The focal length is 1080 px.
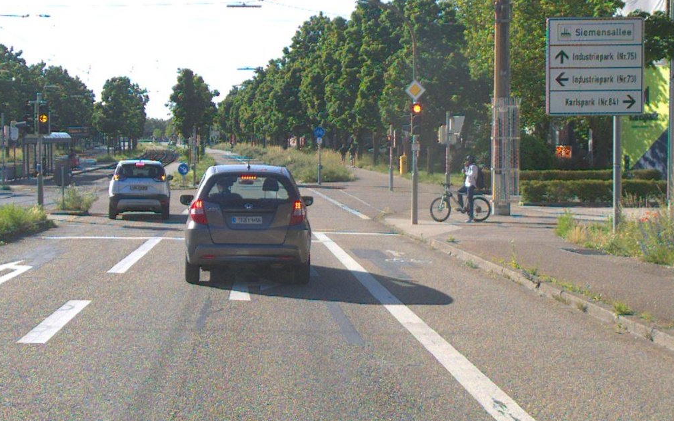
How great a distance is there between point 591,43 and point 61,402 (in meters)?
16.2

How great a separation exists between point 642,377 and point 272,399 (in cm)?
300

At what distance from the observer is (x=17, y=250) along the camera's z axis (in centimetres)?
1891

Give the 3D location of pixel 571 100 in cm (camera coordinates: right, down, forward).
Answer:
(453, -205, 2112)

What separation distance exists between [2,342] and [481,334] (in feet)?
14.2

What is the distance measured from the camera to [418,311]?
11.8 m

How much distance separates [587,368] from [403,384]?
164 centimetres

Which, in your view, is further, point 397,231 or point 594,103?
point 397,231

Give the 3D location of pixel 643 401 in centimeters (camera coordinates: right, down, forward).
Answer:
(204, 122, 739)

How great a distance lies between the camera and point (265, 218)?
13.8 metres

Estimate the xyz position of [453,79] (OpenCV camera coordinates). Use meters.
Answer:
(6.87, -7.39, 64.10)

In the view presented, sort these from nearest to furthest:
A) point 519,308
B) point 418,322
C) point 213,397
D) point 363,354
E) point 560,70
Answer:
point 213,397, point 363,354, point 418,322, point 519,308, point 560,70

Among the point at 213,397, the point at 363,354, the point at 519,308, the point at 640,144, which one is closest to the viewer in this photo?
the point at 213,397

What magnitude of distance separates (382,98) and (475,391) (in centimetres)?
5855

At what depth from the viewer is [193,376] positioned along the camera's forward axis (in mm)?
7832

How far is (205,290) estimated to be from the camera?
13.4 metres

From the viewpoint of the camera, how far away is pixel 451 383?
7.89m

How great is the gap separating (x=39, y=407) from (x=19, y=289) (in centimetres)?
653

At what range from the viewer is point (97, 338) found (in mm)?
9389

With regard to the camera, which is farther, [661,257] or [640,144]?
[640,144]

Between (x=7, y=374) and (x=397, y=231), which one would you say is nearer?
(x=7, y=374)

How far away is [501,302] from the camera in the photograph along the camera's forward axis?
41.8 ft

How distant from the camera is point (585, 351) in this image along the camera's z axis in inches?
369
